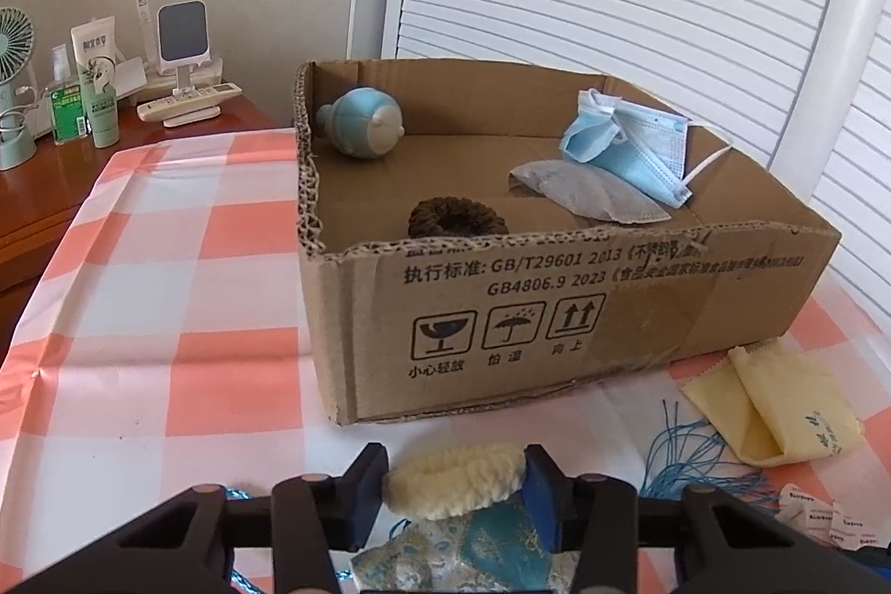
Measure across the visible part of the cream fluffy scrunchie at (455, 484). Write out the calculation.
True span ≈ 2.0 cm
Edge pixels: (448, 447), (461, 515)
Span in the image = √((461 - 448)² + (515 - 447)²) = 69 px
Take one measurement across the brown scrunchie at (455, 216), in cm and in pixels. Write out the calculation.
True span ≈ 4.5 cm
Edge pixels: (409, 218), (500, 216)
Span in the image = √((500 - 409)² + (218 - 216)²) = 91 px
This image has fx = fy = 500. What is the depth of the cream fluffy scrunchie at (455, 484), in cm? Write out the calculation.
Distance = focal length · true span / span in the image = 500 · 2.0 / 69 = 14.5 cm
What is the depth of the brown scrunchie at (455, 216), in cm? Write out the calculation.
Distance = focal length · true span / span in the image = 500 · 4.5 / 91 = 24.7 cm
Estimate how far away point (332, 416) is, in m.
0.17
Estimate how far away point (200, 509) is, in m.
0.08
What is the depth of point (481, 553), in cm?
13.1
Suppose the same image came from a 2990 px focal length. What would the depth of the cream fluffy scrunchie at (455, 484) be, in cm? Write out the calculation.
Distance = focal length · true span / span in the image = 2990 · 2.0 / 69 = 86.7 cm
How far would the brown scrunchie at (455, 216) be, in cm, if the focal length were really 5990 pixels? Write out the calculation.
Distance = focal length · true span / span in the image = 5990 · 4.5 / 91 = 296.2 cm
